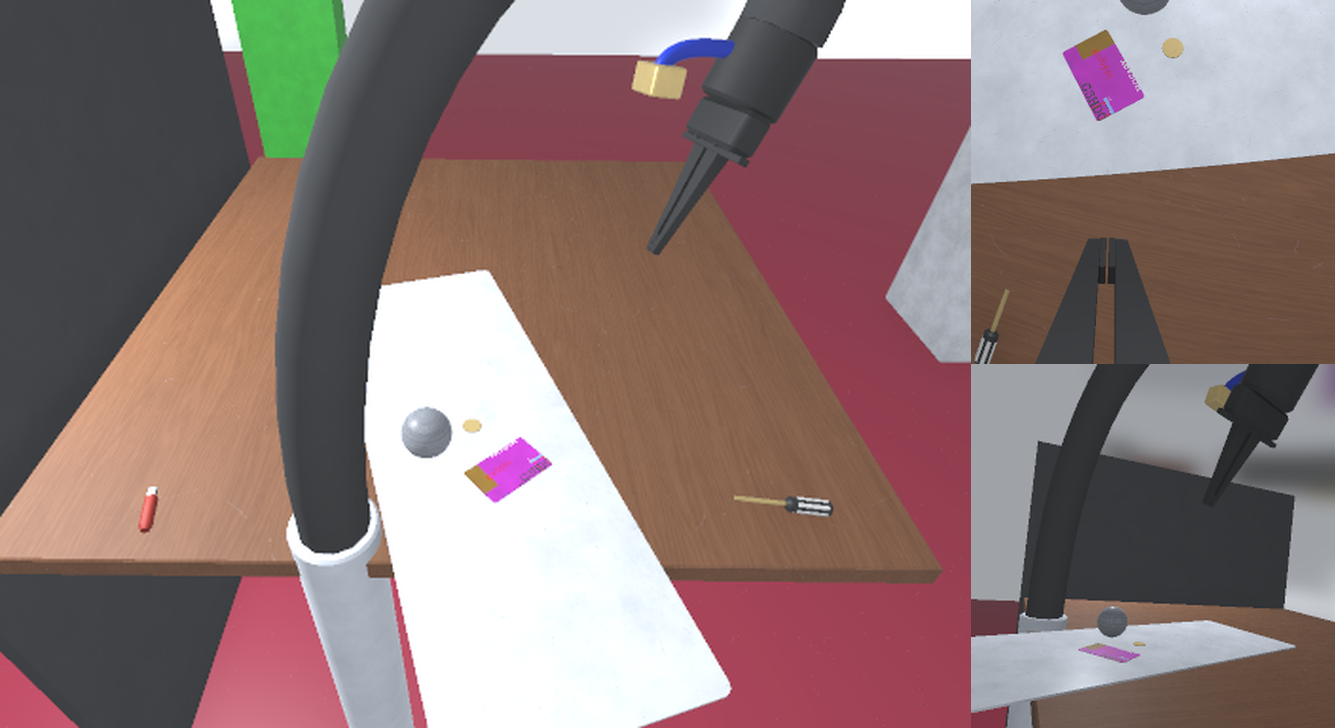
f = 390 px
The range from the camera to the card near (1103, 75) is 0.38 m.
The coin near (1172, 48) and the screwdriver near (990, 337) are 0.35 m apart.
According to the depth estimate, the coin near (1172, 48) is 0.38 m from the camera.
